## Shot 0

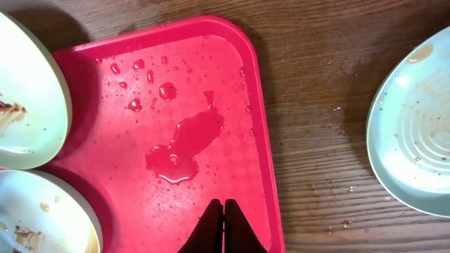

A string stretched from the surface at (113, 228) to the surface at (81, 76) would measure 19.5 centimeters.
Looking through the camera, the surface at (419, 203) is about 22.7 centimeters away.
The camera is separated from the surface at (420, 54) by 19.8 centimeters.
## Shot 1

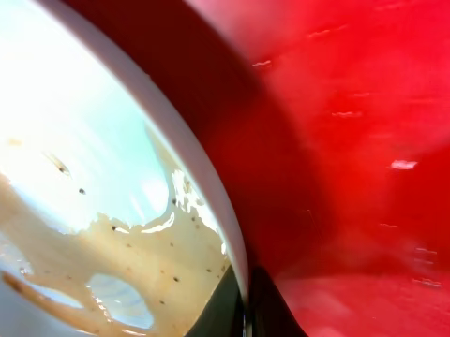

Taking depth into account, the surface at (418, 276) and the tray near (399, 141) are 4.1 centimeters apart.
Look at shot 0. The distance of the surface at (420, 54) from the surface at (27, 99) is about 39.3 centimeters.
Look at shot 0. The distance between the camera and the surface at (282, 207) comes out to 26.0 centimeters.
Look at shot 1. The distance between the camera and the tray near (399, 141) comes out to 6.3 centimeters.
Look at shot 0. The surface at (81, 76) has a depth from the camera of 24.3 centimeters.
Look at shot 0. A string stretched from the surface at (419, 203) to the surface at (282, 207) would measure 13.4 centimeters.
